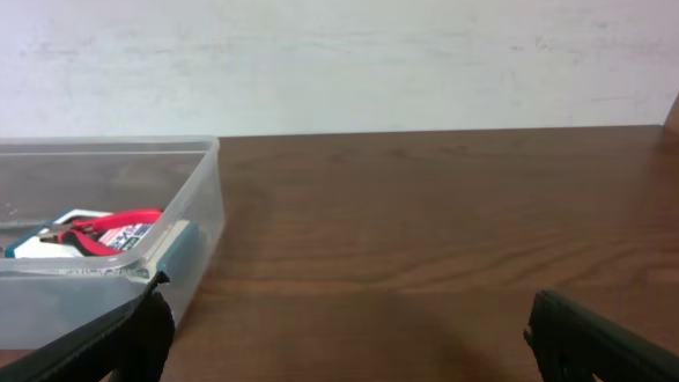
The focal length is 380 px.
Input: Can you tell how far the surface at <580, 256> is from the camera (metres)?
Output: 0.354 metres
Input: Out of the surface at <585, 94> and the surface at <469, 367>, which is closer in?
Output: the surface at <469, 367>
Input: Is the surface at <219, 217> more distant from the camera than 0.6 metres? (Y/N)
Output: N
Input: What's the 3D distance the surface at <184, 133> to the surface at <123, 122> (metres)?
Output: 0.095 metres
Input: Where along the depth axis is the surface at <12, 198>, counting from the camera (metres)?
Output: 0.424 metres
